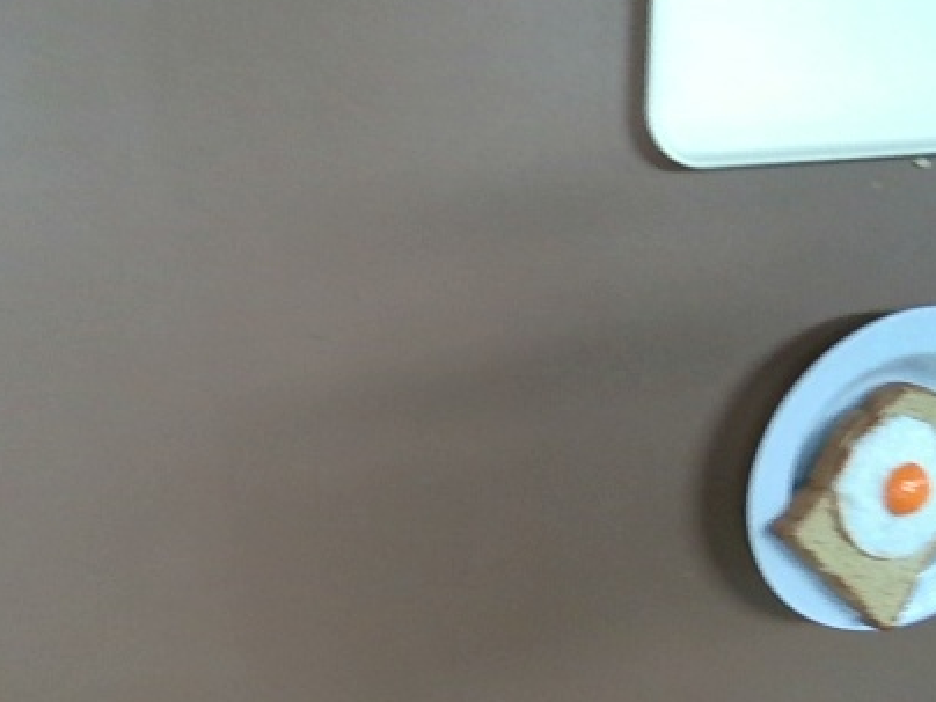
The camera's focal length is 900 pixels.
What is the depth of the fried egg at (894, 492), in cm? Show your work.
True size ≈ 9.0 cm
Edges: (894, 418), (894, 557)
Size in the image = 557 - 418 = 139 px
Depth = focal length × true size / size in the image = 900 × 9.0 / 139 = 58.3 cm
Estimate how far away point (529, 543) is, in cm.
58.2
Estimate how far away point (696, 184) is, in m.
0.53
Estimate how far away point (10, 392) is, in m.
0.50
